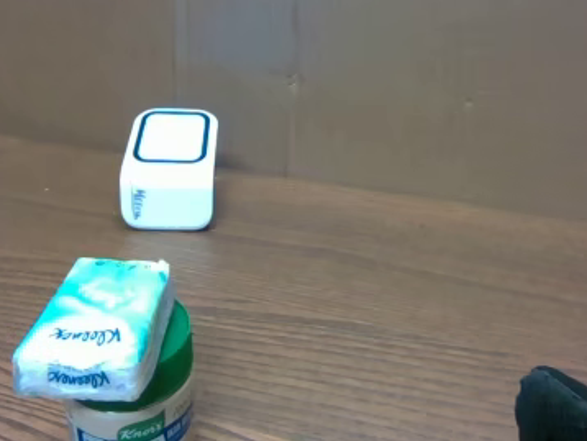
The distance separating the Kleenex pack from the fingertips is fourteen centimetres.
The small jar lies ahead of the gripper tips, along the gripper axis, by eleven centimetres.
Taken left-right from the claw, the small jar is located six centimetres left.
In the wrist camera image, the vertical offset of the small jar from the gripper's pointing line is fourteen centimetres down.
